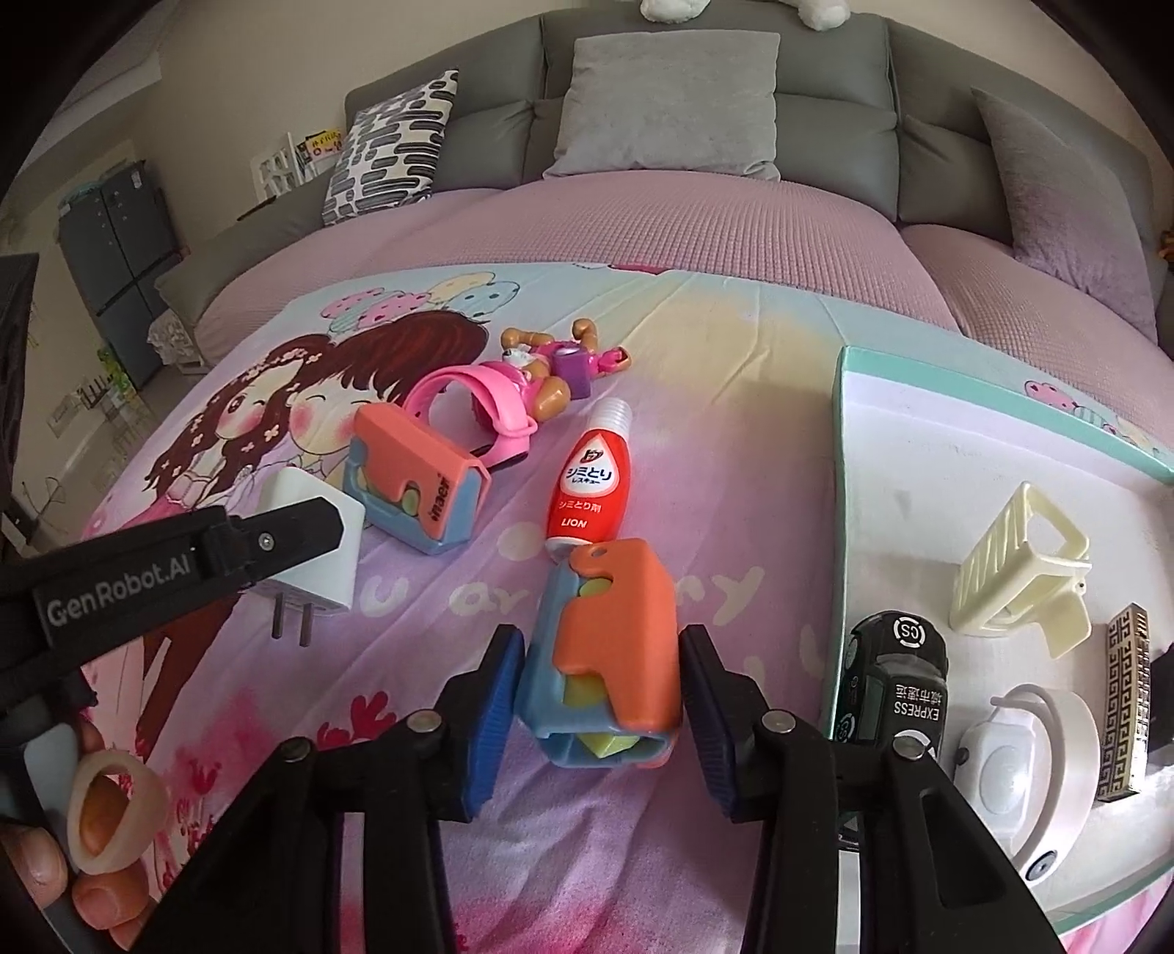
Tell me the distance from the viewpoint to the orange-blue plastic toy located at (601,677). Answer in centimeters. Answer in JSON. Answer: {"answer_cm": 10.0}
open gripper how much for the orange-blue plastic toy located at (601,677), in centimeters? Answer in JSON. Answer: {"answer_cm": 3.7}
